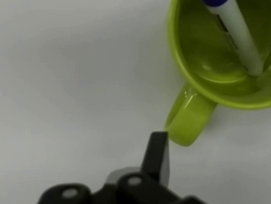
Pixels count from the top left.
Does the marker seen at <238, 31> sit beyond the 0.09 m mark from the camera? Reply YES or NO.
YES
Range to the surface at <102, 177>? Reply in plain English.
I'd estimate 0.286 m.
Range to the surface at <90, 158>? Reply in plain English.
It's about 0.285 m away.
Estimate how far from the lens the surface at <238, 71> is. Reply in plain English.
It's roughly 0.265 m from the lens.
From where this photo was taken, how far away is the surface at <241, 135>? Reply in plain English.
That's 0.273 m.
is the surface at <53, 124> further away than 0.43 m from cam
Reply YES or NO.
NO
